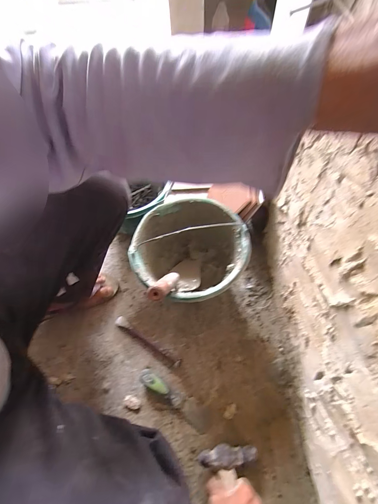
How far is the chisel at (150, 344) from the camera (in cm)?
63.2
